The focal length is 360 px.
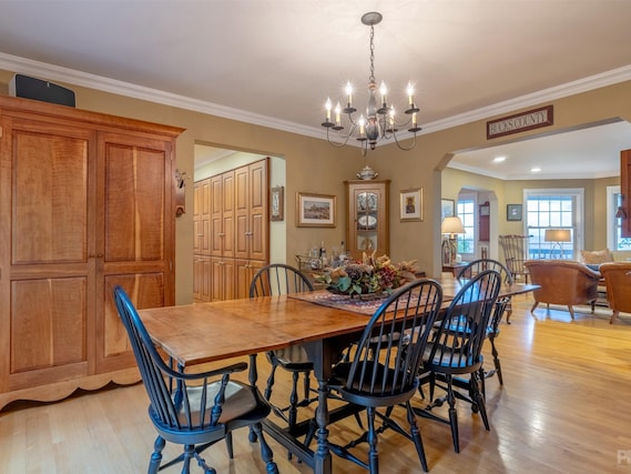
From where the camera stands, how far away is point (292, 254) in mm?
4392

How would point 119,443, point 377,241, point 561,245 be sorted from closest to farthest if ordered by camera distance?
point 119,443 → point 377,241 → point 561,245

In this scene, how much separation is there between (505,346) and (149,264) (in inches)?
141

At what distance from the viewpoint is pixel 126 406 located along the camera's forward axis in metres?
2.48

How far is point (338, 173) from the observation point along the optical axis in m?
4.86

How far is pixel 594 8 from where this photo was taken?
7.15ft

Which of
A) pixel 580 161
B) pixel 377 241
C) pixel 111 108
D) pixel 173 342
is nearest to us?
pixel 173 342

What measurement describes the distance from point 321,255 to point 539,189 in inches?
245

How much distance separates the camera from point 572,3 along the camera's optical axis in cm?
214

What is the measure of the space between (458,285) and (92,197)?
2.83 metres

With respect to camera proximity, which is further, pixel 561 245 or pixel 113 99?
pixel 561 245

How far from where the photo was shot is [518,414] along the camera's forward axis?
94.3 inches

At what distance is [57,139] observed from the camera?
2.49 m

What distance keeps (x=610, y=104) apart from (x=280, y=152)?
3151 mm

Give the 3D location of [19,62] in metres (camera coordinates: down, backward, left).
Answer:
(-1.33, -2.75, 2.26)

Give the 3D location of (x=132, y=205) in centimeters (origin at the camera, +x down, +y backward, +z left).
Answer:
(-24, -279, 141)

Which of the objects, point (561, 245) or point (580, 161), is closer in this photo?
point (580, 161)

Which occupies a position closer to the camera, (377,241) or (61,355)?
(61,355)

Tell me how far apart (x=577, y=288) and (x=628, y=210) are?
2321mm

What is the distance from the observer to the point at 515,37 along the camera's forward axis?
2.47m

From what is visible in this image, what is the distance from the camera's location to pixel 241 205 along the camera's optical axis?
5289 mm

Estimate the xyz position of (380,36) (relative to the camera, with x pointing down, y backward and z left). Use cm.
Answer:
(-135, -244, -44)

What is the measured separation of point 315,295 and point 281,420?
2.71 feet
